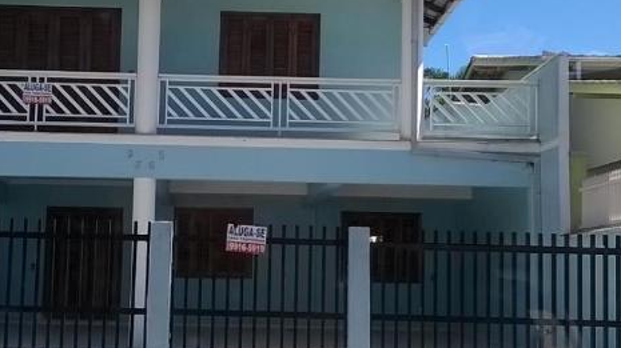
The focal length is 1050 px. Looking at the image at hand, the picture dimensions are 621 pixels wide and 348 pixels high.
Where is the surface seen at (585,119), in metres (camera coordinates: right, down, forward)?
(4.21, -0.84, 16.27)

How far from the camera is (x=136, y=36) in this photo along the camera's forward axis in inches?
676

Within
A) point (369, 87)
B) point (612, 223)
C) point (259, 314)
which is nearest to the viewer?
point (259, 314)

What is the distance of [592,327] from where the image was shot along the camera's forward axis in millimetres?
9730

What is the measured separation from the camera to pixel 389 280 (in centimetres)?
1891

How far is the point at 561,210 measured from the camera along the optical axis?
602 inches

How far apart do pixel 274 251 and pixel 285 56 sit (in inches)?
135

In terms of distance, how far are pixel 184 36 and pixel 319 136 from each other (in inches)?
120

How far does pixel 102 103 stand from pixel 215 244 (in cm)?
353

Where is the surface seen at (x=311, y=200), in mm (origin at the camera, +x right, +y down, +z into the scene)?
(20, 492, 19488)

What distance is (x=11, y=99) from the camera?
16828 millimetres

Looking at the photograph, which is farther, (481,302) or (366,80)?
(481,302)

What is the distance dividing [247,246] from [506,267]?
7.27m

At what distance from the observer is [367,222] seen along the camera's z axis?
19780 mm

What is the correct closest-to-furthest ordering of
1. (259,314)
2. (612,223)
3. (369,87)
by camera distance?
(259,314) → (612,223) → (369,87)

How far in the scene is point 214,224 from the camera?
19259 millimetres

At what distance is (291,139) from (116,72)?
11.2ft

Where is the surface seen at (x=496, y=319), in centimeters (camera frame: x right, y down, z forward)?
(168, 132, 962)

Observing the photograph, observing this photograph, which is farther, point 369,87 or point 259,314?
point 369,87

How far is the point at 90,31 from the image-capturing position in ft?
56.9

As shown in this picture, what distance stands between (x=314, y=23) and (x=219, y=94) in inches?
91.0

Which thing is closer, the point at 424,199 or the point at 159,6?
the point at 159,6

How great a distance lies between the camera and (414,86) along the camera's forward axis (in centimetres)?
1569
